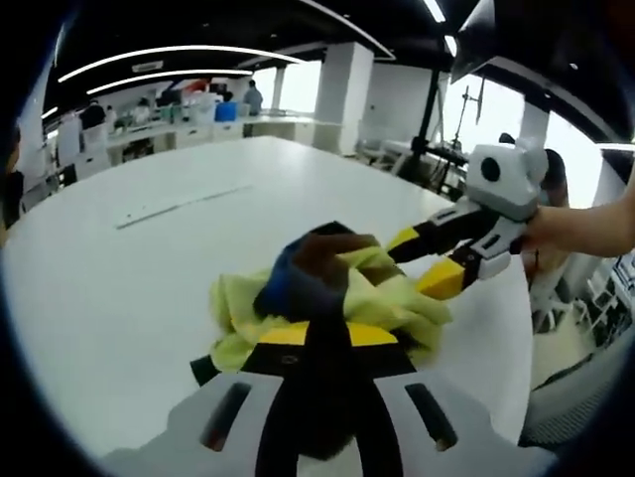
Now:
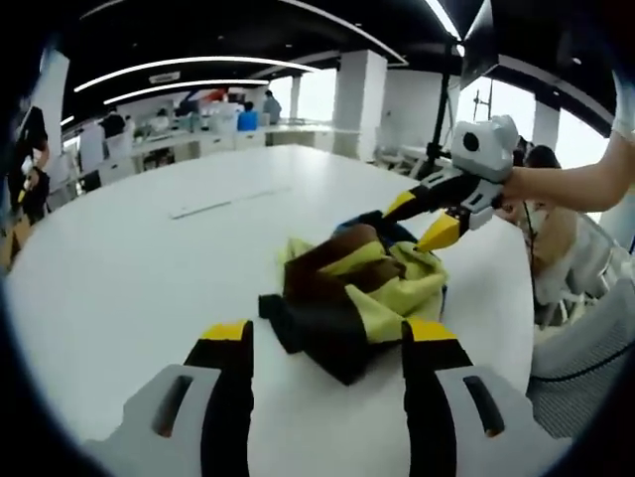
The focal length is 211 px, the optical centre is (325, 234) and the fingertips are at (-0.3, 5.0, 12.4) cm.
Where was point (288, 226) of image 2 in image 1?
[247, 235]
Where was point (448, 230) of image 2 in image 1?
[450, 279]
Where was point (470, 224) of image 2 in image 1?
[480, 273]
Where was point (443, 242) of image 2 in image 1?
[442, 295]
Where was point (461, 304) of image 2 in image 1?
[456, 347]
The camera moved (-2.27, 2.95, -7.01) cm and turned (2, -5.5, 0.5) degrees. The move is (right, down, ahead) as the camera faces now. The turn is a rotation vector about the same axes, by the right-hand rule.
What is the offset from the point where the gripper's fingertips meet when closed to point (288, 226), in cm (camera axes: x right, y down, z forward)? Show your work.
Same point in image 1: (247, 235)
Lens distortion: too large to triangulate
Depth by eye ~ 34.5 cm
Right of the camera ~ -6.2 cm
Down from the camera ~ -1.4 cm
From the fingertips = (right, down, depth) - fingertips = (-6.2, -1.4, 34.5) - (-0.3, 5.0, 12.4) = (-5.9, -6.4, 22.1) cm
Between the fingers? no
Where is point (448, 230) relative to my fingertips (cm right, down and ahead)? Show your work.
Same point in image 1: (450, 279)
Lens distortion: too large to triangulate
Depth by eye ~ 17.2 cm
Right of the camera ~ 11.4 cm
Down from the camera ~ -0.4 cm
From the fingertips = (right, down, depth) - fingertips = (11.4, -0.4, 17.2) - (-0.3, 5.0, 12.4) = (11.7, -5.4, 4.8) cm
Between the fingers? no
